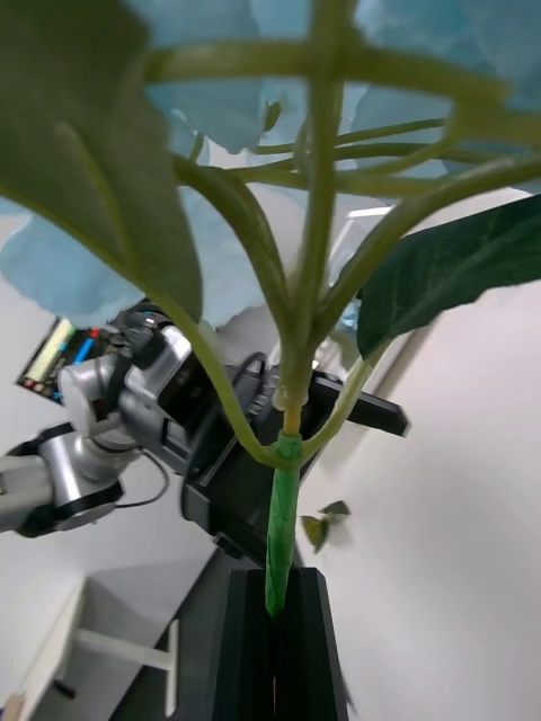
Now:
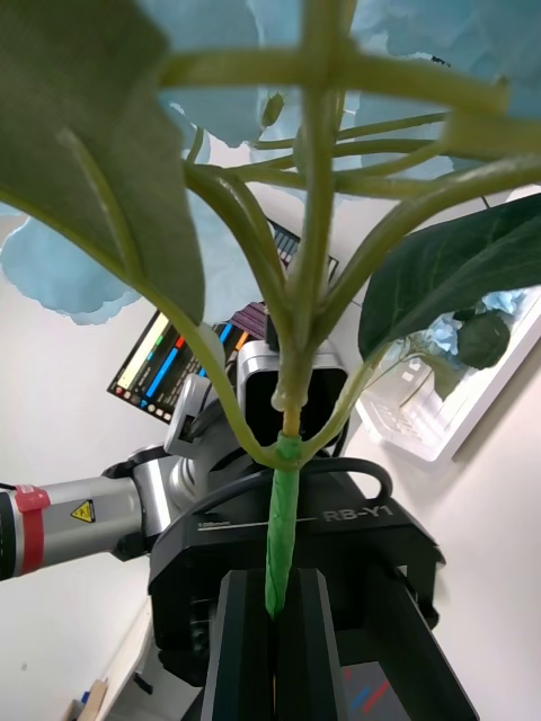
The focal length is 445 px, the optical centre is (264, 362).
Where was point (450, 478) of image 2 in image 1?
[354, 439]
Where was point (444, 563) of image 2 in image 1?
[350, 514]
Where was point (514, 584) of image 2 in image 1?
[405, 519]
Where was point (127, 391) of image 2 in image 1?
[39, 383]
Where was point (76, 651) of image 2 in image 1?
out of view
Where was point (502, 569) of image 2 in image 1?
[395, 509]
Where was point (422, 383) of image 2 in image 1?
[330, 358]
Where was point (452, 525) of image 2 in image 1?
[356, 480]
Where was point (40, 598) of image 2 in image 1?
out of view
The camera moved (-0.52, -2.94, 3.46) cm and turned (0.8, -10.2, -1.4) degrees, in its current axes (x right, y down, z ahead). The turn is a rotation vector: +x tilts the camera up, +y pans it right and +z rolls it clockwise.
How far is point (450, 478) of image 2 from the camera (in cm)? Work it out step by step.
Match in image 1: (354, 439)
Lens distortion: small
Corrected for the turn = (354, 439) rotated by (-0.8, 10.2, 1.4) degrees = (439, 453)
Shift in y = 453 - 478 = -25 px
Pixels from centre = 453 - 362 = 91 px
Depth = (focal length × move down - pixels from centre × move ahead) / shift = (445 × (-2.94) - 91 × 3.46) / (-25) = (-1308.3 - 314.86) / (-25) = -1623.16 / (-25) = 64.9 cm
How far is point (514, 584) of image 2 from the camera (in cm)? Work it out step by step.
Match in image 1: (405, 519)
Lens distortion: small
Corrected for the turn = (405, 519) rotated by (-0.8, 10.2, 1.4) degrees = (495, 543)
Shift in y = 543 - 584 = -41 px
Pixels from centre = 543 - 362 = 181 px
Depth = (focal length × move down - pixels from centre × move ahead) / shift = (445 × (-2.94) - 181 × 3.46) / (-41) = (-1308.3 - 626.26) / (-41) = -1934.56 / (-41) = 47.2 cm
